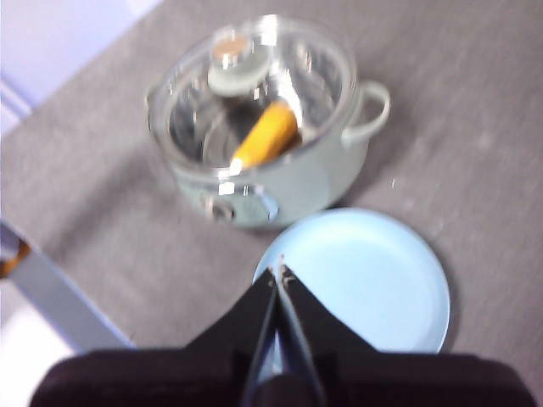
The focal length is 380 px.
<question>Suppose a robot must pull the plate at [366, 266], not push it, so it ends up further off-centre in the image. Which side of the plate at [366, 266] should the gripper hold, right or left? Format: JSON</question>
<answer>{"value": "right"}</answer>
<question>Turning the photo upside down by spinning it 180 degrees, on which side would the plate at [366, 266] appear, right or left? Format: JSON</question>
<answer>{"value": "left"}</answer>
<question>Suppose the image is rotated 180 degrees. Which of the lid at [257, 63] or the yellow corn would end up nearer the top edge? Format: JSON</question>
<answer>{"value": "the yellow corn"}</answer>
